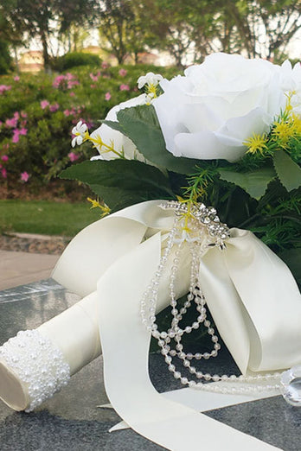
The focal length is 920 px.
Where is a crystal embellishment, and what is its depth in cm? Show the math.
Position in the image: (198, 224)
Opposite edges: (162, 202), (226, 239)
Size in the image = √((226 - 162)² + (239 - 202)²) = 74 px
Physical size ≈ 4.9 cm
Depth = focal length · physical size / size in the image = 920 · 4.9 / 74 = 60.9 cm
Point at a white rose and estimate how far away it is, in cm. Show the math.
Position in the image: (219, 105)
Opposite edges: (163, 133), (286, 67)
Size in the image = √((286 - 163)² + (133 - 67)²) = 140 px
Physical size ≈ 8.9 cm
Depth = focal length · physical size / size in the image = 920 · 8.9 / 140 = 58.5 cm
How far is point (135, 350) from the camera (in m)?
0.581
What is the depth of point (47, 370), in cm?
55.4
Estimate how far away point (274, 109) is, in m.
0.595
